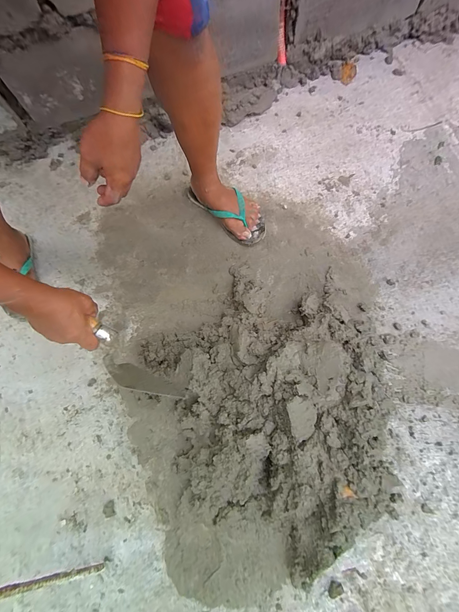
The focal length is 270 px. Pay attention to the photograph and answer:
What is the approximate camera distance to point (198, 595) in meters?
0.511

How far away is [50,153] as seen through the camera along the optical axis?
0.885 metres

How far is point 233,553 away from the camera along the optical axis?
519mm

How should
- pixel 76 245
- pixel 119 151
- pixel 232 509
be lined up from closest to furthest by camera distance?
pixel 119 151 → pixel 232 509 → pixel 76 245

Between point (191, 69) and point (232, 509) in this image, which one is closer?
point (191, 69)

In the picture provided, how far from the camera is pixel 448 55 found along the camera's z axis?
2.964 feet

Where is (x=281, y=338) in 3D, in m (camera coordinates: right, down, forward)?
(0.112, 0.070, 0.576)

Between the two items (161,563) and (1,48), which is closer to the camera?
(161,563)

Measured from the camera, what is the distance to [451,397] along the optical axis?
0.575 m

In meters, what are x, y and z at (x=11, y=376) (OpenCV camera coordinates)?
(-0.543, 0.175, 0.671)

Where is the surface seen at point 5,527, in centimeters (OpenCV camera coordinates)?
(-48.1, 47.5, 57.8)

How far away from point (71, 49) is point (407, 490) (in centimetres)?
133.5

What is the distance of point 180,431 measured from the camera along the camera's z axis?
0.597 meters

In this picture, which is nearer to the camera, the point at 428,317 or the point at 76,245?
the point at 428,317

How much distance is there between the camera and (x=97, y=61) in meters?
0.764

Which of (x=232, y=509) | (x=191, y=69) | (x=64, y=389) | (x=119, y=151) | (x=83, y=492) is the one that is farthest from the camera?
(x=64, y=389)

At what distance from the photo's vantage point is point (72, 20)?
0.688 metres

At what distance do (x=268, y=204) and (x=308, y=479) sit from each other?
65.3cm

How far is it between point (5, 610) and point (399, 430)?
0.880 meters

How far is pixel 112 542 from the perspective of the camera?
54.7 centimetres

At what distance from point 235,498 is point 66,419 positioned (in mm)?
423

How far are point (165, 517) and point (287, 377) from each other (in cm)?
39.0

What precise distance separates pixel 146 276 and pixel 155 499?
514 millimetres
